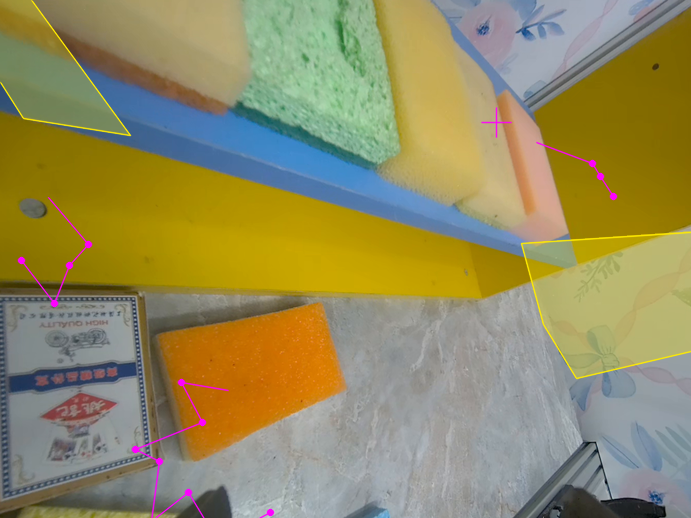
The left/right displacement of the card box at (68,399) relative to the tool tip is 15 cm left.
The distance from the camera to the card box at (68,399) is 16 cm.
